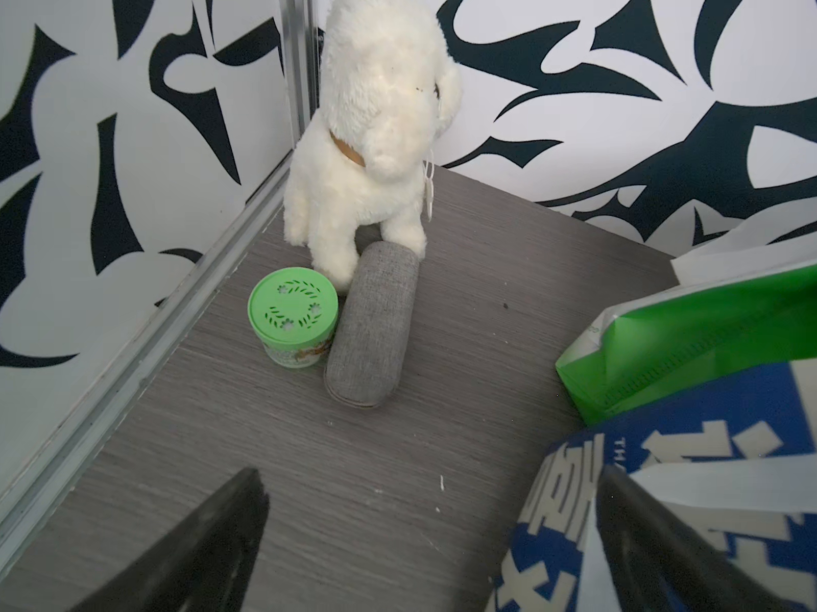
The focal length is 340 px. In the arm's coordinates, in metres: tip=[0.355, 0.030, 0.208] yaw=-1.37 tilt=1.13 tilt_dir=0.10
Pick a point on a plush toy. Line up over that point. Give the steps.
Plush toy: pixel (374, 132)
Going straight down, the gripper lands at: (366, 541)
Gap right in the picture ≈ -0.028 m (measured parallel to the ground, though from here the point appears right of the landing spot)
Gap up in the picture ≈ 0.204 m
Picture right, in the arm's axes = (cos(yaw), sin(yaw)) = (cos(-1.37), sin(-1.37)) = (0.199, -0.980)
Picture up, in the arm's axes = (-sin(yaw), cos(yaw)) = (0.980, 0.199)
Move = gap right * picture right + gap up * picture up = -0.028 * (0.199, -0.980) + 0.204 * (0.980, 0.199) = (0.194, 0.068) m
Target = tip + move = (0.355, 0.030) + (0.194, 0.068) = (0.549, 0.098) m
Distance to move = sqrt(0.194^2 + 0.068^2) = 0.206 m
Already lined up (within 0.02 m)? 0.206 >= 0.02, so no
